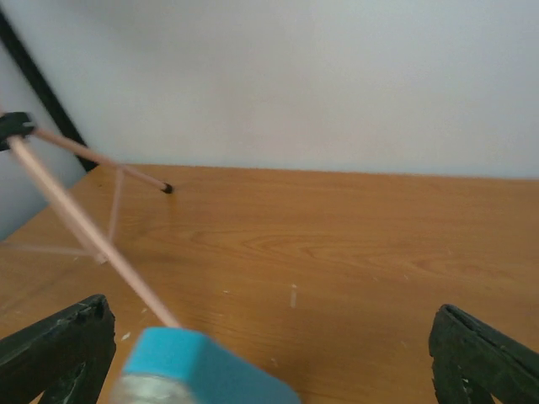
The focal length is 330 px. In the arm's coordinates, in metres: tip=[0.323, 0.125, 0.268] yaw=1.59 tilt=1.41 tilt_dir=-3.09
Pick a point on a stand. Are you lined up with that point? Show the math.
Stand: at (18, 125)
Where the gripper would land, going straight down: below the picture
Error right in the picture ≈ -0.275 m
Error up in the picture ≈ 0.261 m
Picture right, in the arm's axes = (cos(yaw), sin(yaw)) = (cos(1.59), sin(1.59)) = (-0.019, 1.000)
Picture up, in the arm's axes = (-sin(yaw), cos(yaw)) = (-1.000, -0.019)
Move = error right × picture right + error up × picture up = -0.275 × (-0.019, 1.000) + 0.261 × (-1.000, -0.019) = (-0.256, -0.280) m
New position = tip + move = (0.323, 0.125) + (-0.256, -0.280) = (0.067, -0.155) m
Distance to move = √((-0.256)² + (-0.280)²) = 0.379 m
Lined up (within 0.02 m)? 0.379 ≥ 0.02, so no
